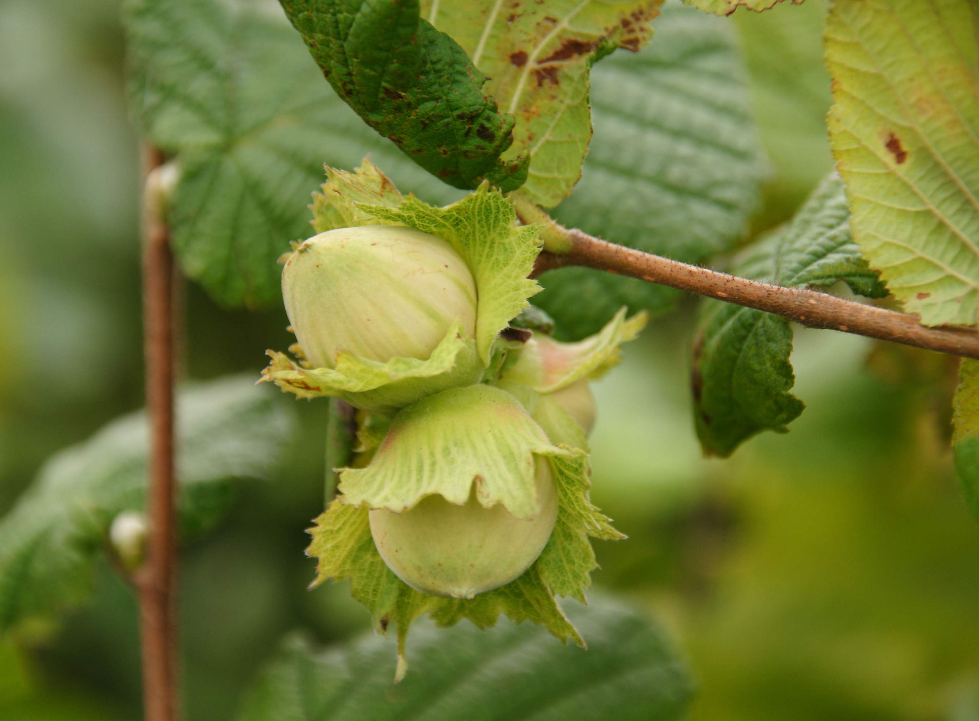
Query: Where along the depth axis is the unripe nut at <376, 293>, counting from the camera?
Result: 120 millimetres
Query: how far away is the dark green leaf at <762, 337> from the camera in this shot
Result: 135 millimetres
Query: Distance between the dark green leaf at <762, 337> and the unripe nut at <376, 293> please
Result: 39 millimetres
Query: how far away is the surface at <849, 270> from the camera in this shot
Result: 133 millimetres
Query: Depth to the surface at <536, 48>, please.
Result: 132 millimetres
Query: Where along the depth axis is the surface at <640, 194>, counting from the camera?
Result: 179 millimetres
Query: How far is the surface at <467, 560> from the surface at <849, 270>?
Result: 45 millimetres
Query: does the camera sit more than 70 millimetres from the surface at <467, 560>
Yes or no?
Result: yes
